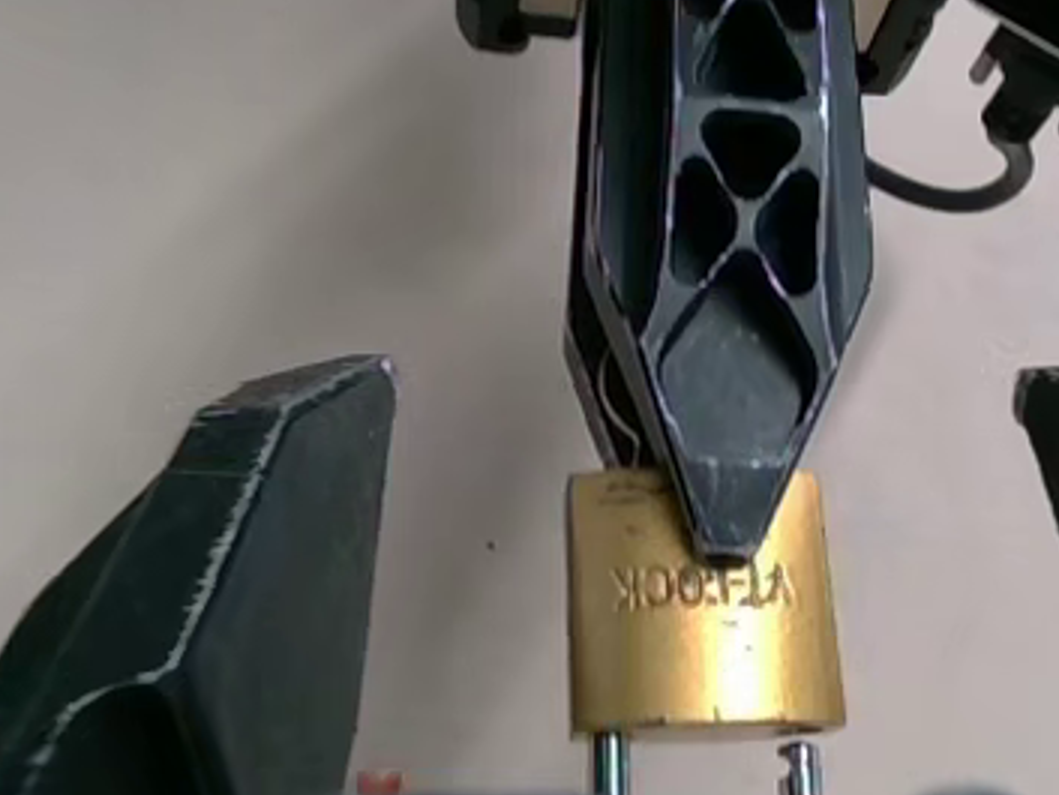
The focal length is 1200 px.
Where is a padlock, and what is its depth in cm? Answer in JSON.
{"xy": [706, 601], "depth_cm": 11.3}
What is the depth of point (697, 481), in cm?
11.5
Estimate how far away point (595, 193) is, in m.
0.129
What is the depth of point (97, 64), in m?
0.200
